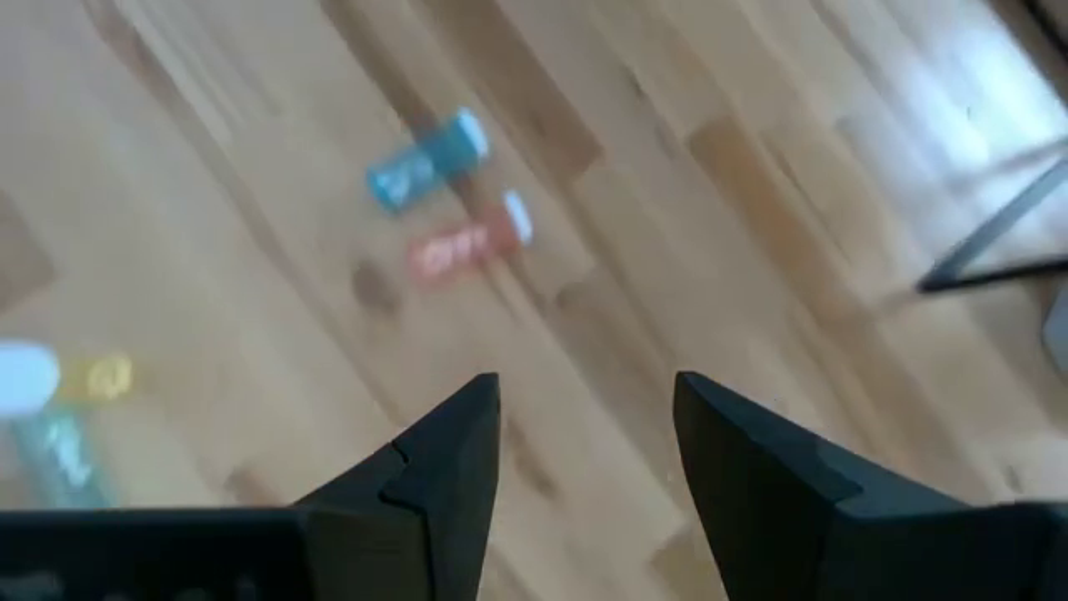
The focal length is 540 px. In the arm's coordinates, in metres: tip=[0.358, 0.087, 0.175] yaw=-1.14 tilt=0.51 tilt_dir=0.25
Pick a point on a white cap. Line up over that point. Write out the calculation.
White cap: at (27, 358)
Where the gripper would land: (531, 382)
Offset right in the image ~ -0.198 m
Offset up in the image ~ 0.010 m
Image right, in the arm's axes = (cos(yaw), sin(yaw)) = (cos(-1.14), sin(-1.14)) = (0.418, -0.909)
Image up, in the arm's axes = (-sin(yaw), cos(yaw)) = (0.909, 0.418)
Move = offset right * image right + offset up * image up = -0.198 * (0.418, -0.909) + 0.010 * (0.909, 0.418) = (-0.074, 0.184) m
Goal = tip + move = (0.358, 0.087) + (-0.074, 0.184) = (0.284, 0.271) m
Length of the move = sqrt((-0.074)**2 + 0.184**2) = 0.198 m
Lined up before moving (within 0.02 m)? 0.198 >= 0.02, so no
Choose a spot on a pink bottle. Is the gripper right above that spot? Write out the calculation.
Pink bottle: at (473, 242)
Where the gripper would land: (531, 382)
Offset right in the image ~ -0.032 m
Offset up in the image ~ 0.075 m
Image right, in the arm's axes = (cos(yaw), sin(yaw)) = (cos(-1.14), sin(-1.14)) = (0.418, -0.909)
Image up, in the arm's axes = (-sin(yaw), cos(yaw)) = (0.909, 0.418)
Move = offset right * image right + offset up * image up = -0.032 * (0.418, -0.909) + 0.075 * (0.909, 0.418) = (0.055, 0.060) m
Goal = tip + move = (0.358, 0.087) + (0.055, 0.060) = (0.413, 0.147) m
Length of the move = sqrt(0.055**2 + 0.060**2) = 0.081 m
Lined up (within 0.02 m)? 0.081 >= 0.02, so no
